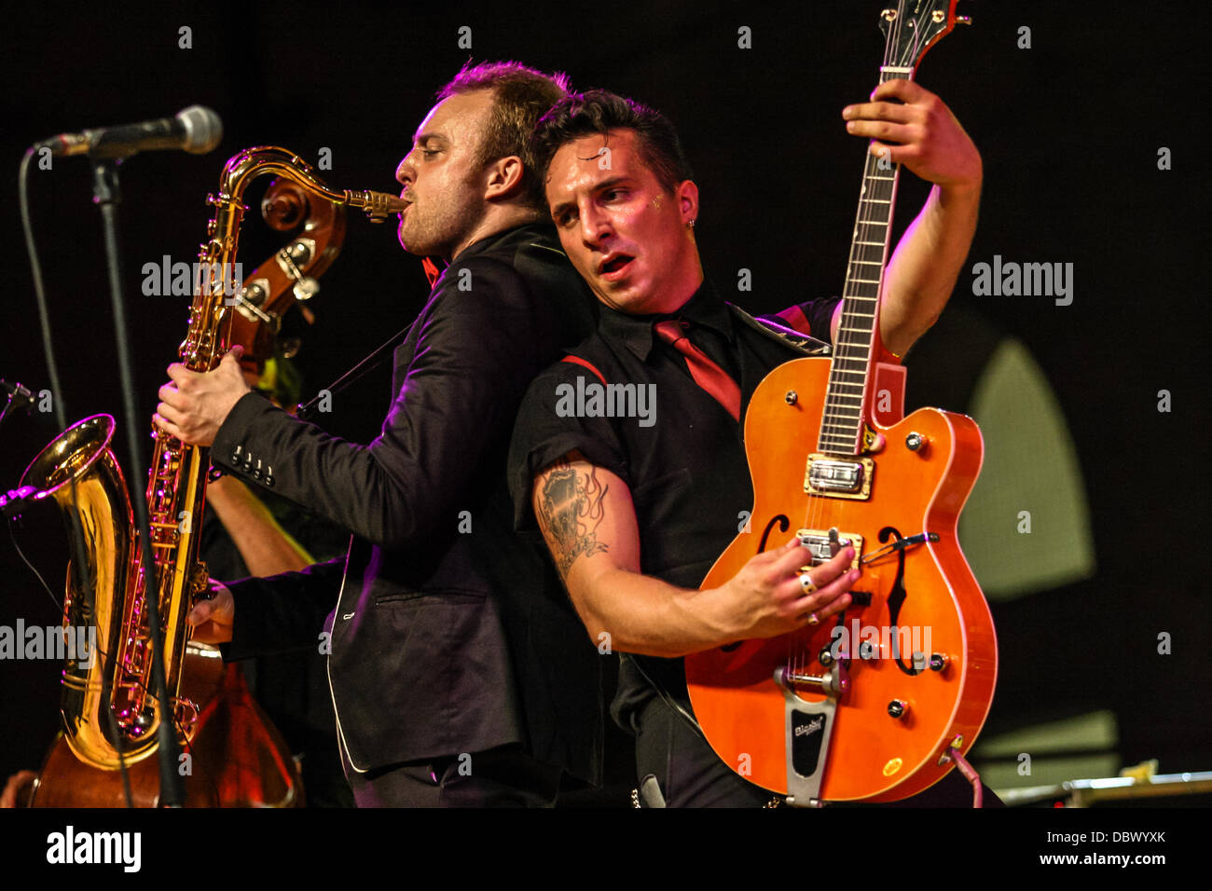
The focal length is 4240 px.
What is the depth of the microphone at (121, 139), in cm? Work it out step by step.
Opposite edges: (35, 144), (222, 132)
True size parallel to the image plane: about 19.3 cm
Size in pixels = sqrt((222 - 35)^2 + (144 - 132)^2) = 187 px
Distance from the camera = focal length * true size / size in pixels = 4240 * 19.3 / 187 = 437.6 cm
